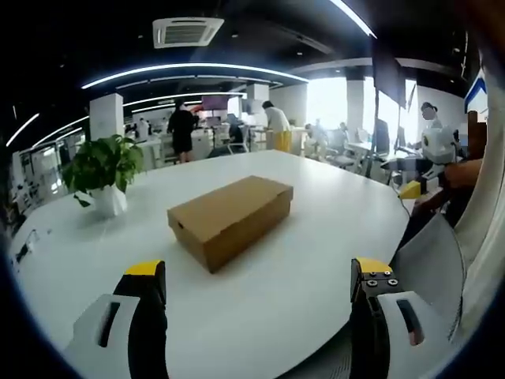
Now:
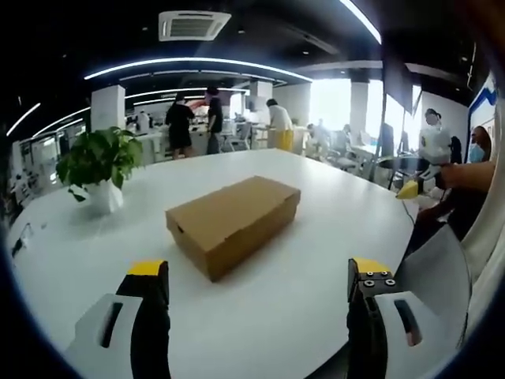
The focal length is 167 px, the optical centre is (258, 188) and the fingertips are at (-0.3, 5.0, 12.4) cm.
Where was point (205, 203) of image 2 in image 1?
[203, 201]
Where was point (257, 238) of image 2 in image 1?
[252, 232]
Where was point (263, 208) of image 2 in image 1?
[256, 203]
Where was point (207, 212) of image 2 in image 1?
[205, 209]
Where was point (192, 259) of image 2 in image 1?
[192, 254]
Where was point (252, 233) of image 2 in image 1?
[246, 226]
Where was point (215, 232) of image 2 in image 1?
[212, 226]
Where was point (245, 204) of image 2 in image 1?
[240, 200]
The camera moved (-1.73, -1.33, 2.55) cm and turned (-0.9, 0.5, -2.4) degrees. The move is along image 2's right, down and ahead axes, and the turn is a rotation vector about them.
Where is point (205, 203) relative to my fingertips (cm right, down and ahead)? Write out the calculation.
Same point in image 1: (203, 201)
Lens distortion: small
Corrected for the turn = (203, 201) rotated by (0.9, -0.5, 2.4) degrees = (201, 196)
Shift in y = 196 − 203 = -7 px, too small to triangulate
Depth by eye ≈ 35.5 cm
Right of the camera ≈ -11.7 cm
Down from the camera ≈ 3.3 cm
From the fingertips = (right, down, depth) − fingertips = (-11.7, 3.3, 35.5) − (-0.3, 5.0, 12.4) = (-11.4, -1.7, 23.1) cm
Would the fingertips close on that exact spot? no
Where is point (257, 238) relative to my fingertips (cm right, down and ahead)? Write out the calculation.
Same point in image 1: (252, 232)
Lens distortion: small
Corrected for the turn = (252, 232) rotated by (0.9, -0.5, 2.4) degrees = (249, 229)
Shift in y = 229 − 238 = -9 px, too small to triangulate
Depth by eye ≈ 33.7 cm
Right of the camera ≈ -0.2 cm
Down from the camera ≈ 10.5 cm
From the fingertips = (right, down, depth) − fingertips = (-0.2, 10.5, 33.7) − (-0.3, 5.0, 12.4) = (0.1, 5.5, 21.3) cm
Would the fingertips close on that exact spot? no
